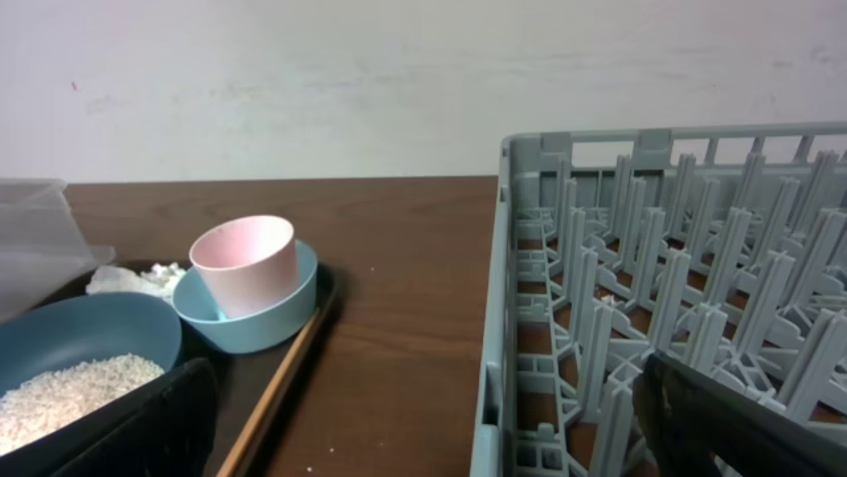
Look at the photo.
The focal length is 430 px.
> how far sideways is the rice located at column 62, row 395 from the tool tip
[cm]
26.2cm to the left.
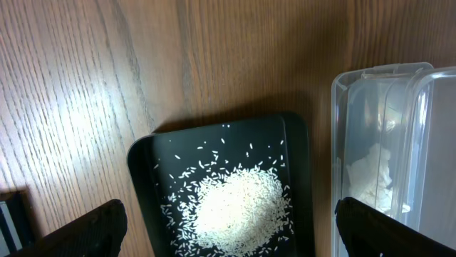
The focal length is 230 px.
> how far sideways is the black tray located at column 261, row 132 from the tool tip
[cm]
3.9cm to the right.
